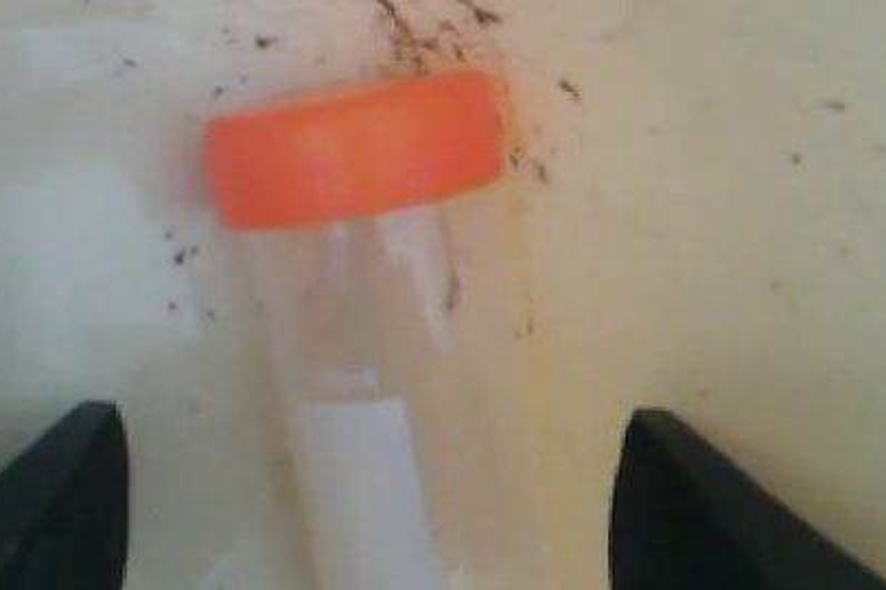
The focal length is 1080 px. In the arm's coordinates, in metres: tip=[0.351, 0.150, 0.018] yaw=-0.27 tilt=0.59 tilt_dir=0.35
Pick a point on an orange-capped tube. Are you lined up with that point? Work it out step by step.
Orange-capped tube: at (357, 374)
Going straight down, the gripper lands at: (306, 444)
Offset right in the picture ≈ 0.006 m
Offset up in the picture ≈ 0.009 m
Picture right, in the arm's axes = (cos(yaw), sin(yaw)) = (cos(-0.27), sin(-0.27)) = (0.964, -0.267)
Picture up, in the arm's axes = (-sin(yaw), cos(yaw)) = (0.267, 0.964)
Move = offset right × picture right + offset up × picture up = 0.006 × (0.964, -0.267) + 0.009 × (0.267, 0.964) = (0.008, 0.007) m
Goal = tip + move = (0.351, 0.150) + (0.008, 0.007) = (0.359, 0.157) m
Length of the move = √(0.008² + 0.007²) = 0.011 m
Lined up (within 0.02 m)? 0.011 < 0.02, so yes
